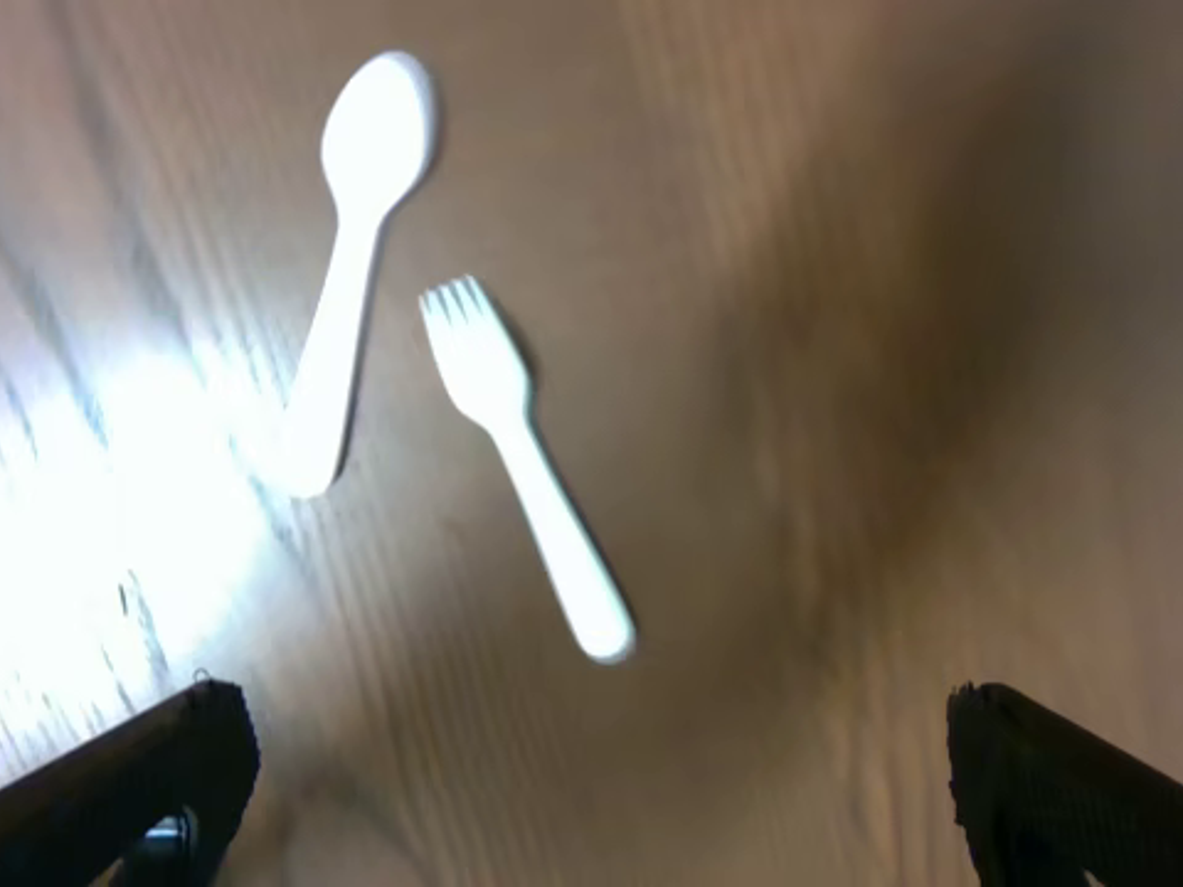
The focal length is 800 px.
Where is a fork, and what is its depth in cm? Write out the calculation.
Position in the image: (479, 360)
Edge pixels: (445, 283), (607, 661)
Size in the image = sqrt((607 - 445)^2 + (661 - 283)^2) = 411 px
Physical size ≈ 16.1 cm
Distance from the camera = focal length * physical size / size in the image = 800 * 16.1 / 411 = 31.3 cm
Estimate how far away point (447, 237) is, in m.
0.289
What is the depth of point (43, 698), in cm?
31.2
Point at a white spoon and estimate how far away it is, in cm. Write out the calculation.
Position in the image: (380, 131)
Edge pixels: (278, 478), (404, 55)
Size in the image = sqrt((404 - 278)^2 + (478 - 55)^2) = 441 px
Physical size ≈ 15.8 cm
Distance from the camera = focal length * physical size / size in the image = 800 * 15.8 / 441 = 28.7 cm
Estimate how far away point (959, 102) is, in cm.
29.5
